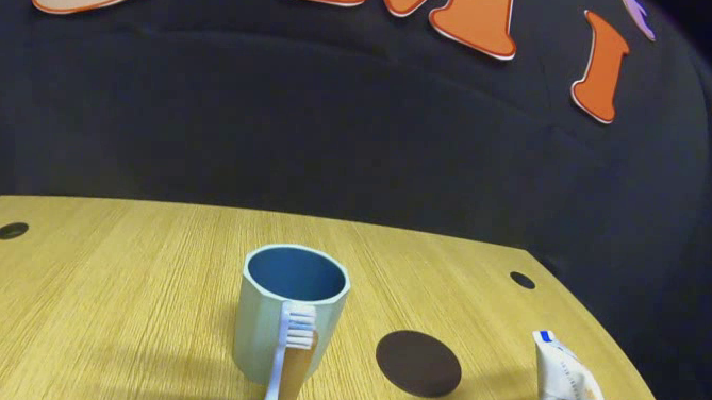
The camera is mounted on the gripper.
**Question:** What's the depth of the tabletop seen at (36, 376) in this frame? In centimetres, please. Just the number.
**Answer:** 14.2

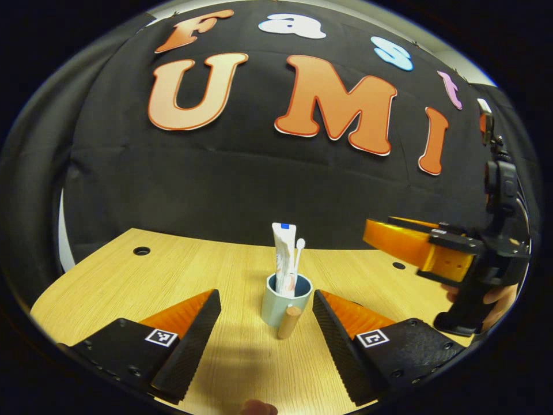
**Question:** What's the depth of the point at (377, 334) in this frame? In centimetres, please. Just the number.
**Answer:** 6.2

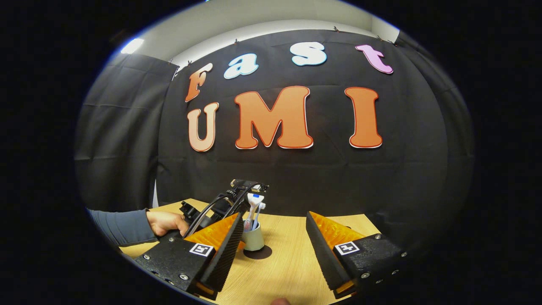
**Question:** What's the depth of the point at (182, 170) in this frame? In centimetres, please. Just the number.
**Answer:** 75.2

